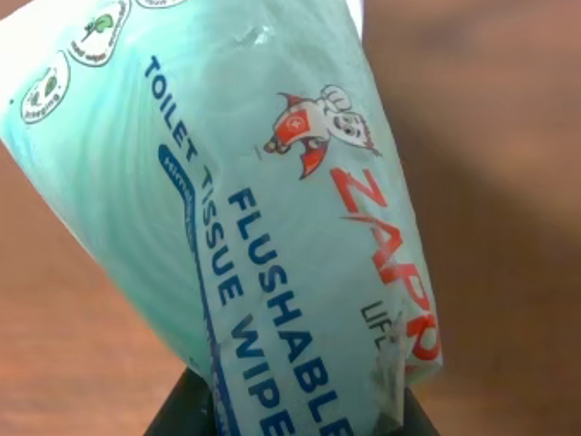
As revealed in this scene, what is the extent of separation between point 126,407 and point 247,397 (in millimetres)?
174

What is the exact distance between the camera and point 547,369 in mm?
228

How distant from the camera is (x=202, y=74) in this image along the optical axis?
3.07 inches

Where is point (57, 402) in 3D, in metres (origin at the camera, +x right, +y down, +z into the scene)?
(-0.092, 0.072, 0.221)

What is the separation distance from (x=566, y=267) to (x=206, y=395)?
216mm

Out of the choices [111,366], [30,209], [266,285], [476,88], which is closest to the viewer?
[266,285]

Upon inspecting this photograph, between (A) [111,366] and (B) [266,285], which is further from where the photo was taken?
(A) [111,366]

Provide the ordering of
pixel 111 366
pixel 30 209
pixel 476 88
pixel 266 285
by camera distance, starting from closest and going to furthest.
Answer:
1. pixel 266 285
2. pixel 111 366
3. pixel 30 209
4. pixel 476 88

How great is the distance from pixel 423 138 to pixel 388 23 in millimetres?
70

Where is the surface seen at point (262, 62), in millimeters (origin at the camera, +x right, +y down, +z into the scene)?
(-4, -22, 78)

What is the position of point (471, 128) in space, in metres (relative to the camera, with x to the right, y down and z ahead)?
(0.087, -0.043, 0.267)

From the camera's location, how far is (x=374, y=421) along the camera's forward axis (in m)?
0.068

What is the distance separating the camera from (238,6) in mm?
83

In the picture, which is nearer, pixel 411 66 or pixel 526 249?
pixel 526 249

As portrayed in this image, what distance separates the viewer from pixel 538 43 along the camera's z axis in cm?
28.6

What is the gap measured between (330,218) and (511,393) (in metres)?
0.188

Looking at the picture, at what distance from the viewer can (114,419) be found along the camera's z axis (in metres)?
0.219

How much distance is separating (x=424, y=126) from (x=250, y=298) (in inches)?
8.56

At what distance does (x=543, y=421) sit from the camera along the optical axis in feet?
0.724

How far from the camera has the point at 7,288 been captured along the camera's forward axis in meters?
0.236

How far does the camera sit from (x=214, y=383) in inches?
2.68

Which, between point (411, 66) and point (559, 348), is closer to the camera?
point (559, 348)

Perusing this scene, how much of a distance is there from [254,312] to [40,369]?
0.625ft
